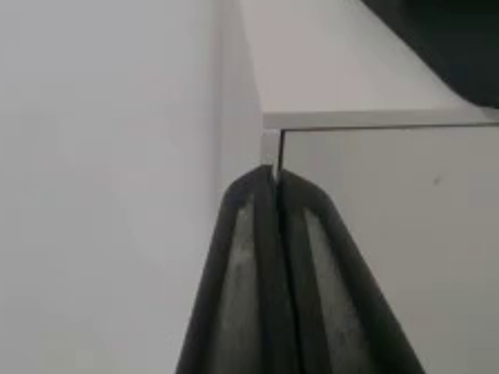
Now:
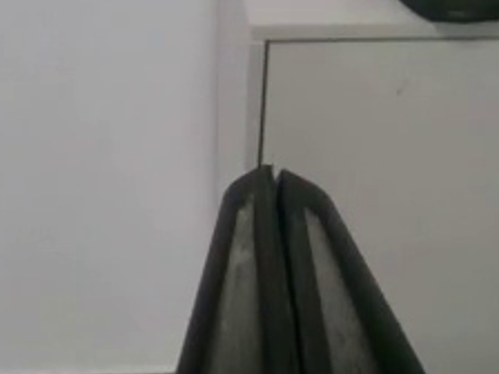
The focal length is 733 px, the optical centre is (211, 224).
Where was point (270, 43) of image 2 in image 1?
[288, 131]
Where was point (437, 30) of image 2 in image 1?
[486, 115]
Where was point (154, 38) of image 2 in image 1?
[150, 86]
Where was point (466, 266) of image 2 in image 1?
out of view
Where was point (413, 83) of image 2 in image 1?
[455, 174]
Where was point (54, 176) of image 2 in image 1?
[40, 231]
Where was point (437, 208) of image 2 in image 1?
[476, 302]
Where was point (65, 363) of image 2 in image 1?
out of view
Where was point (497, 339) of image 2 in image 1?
out of view
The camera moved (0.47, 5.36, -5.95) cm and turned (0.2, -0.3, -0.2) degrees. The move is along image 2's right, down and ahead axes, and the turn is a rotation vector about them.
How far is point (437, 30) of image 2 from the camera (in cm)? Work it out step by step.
Match in image 1: (486, 115)
Lens distortion: small
With the camera's turn undone = (486, 115) rotated by (-0.2, 0.3, 0.2) degrees = (491, 118)
Disparity in y = 118 − 30 = 88 px
Pixels from centre = 118 − 224 = -106 px
Depth = (focal length × move down − pixels from centre × move ahead) / disparity = (733 × 5.36 − (-106) × (-5.95)) / 88 = (3928.88 − 630.7) / 88 = 3298.18 / 88 = 37.5 cm
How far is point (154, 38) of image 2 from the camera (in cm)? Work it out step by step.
Match in image 1: (150, 86)
Lens distortion: small
With the camera's turn undone = (150, 86) rotated by (-0.2, 0.3, 0.2) degrees = (154, 88)
Disparity in y = 88 − 38 = 50 px
Pixels from centre = 88 − 224 = -136 px
Depth = (focal length × move down − pixels from centre × move ahead) / disparity = (733 × 5.36 − (-136) × (-5.95)) / 50 = (3928.88 − 809.2) / 50 = 3119.68 / 50 = 62.4 cm
